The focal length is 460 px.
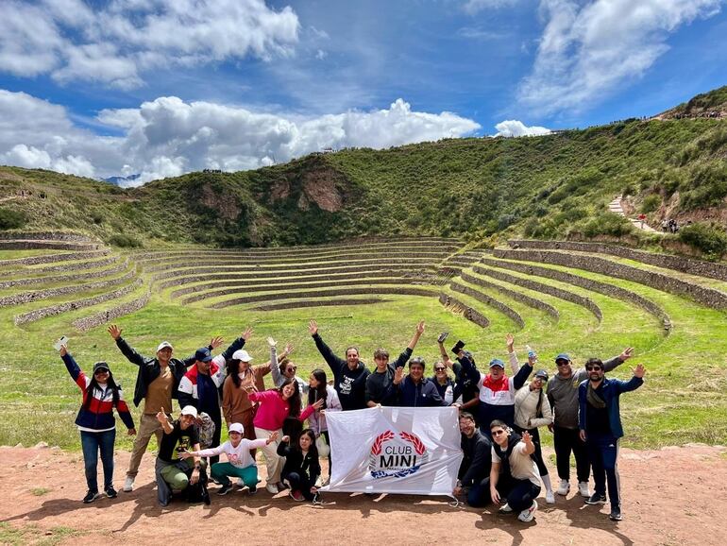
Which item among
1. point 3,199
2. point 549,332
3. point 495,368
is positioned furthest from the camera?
point 3,199

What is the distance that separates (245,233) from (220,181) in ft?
37.1

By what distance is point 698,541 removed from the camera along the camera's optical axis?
17.2 feet

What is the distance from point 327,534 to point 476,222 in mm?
51491

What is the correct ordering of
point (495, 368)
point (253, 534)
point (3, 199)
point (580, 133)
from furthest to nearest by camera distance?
point (580, 133)
point (3, 199)
point (495, 368)
point (253, 534)

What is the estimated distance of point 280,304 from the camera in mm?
34000

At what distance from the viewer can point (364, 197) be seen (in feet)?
221

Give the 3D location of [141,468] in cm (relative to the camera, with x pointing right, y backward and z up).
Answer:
(-386, -806, -339)

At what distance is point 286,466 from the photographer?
21.9ft

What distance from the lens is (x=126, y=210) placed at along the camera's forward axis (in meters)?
55.3

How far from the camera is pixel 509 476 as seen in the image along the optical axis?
19.6ft

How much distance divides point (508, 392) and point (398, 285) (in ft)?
102

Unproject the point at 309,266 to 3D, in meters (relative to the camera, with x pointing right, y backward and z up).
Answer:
(-5.42, -46.31, 0.61)

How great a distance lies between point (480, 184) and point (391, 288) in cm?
3203

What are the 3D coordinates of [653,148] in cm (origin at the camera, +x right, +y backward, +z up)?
(2922, -4672, 1250)

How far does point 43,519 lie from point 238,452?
101 inches

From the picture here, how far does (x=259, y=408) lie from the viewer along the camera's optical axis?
276 inches

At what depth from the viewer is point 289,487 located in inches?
262

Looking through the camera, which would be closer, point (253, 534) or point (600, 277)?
point (253, 534)

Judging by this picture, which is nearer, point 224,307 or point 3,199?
point 224,307

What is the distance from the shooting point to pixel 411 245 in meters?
50.5

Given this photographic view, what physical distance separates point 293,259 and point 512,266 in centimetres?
2715
